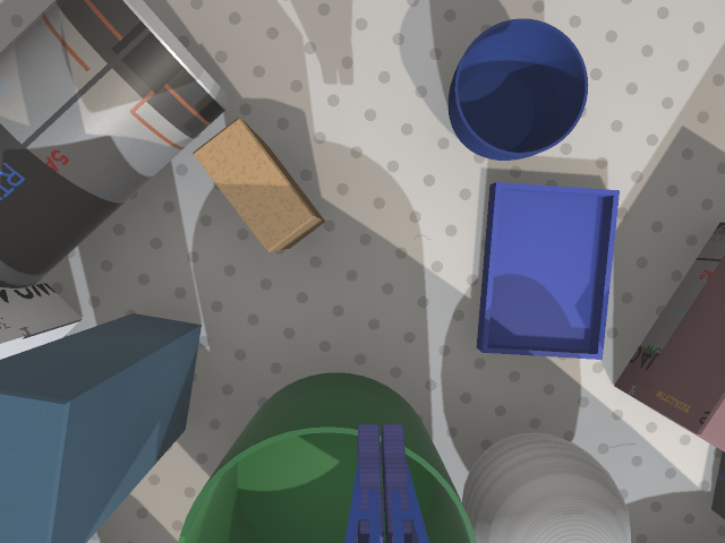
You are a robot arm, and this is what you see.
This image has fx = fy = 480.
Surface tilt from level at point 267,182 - 0°
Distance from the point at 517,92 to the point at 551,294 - 3.9 inches
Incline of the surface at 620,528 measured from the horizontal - 42°
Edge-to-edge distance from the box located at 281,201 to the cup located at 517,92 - 2.7 inches
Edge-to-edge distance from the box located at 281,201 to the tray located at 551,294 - 3.1 inches
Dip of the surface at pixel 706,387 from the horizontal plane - 90°
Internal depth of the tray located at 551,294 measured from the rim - 0.3 inches
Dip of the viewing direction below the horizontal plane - 86°
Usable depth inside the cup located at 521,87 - 1.5 inches
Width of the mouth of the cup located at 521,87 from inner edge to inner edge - 2.0 inches
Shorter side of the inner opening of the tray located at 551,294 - 2.1 inches
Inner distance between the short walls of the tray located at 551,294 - 3.0 inches
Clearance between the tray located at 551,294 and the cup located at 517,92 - 0.4 inches
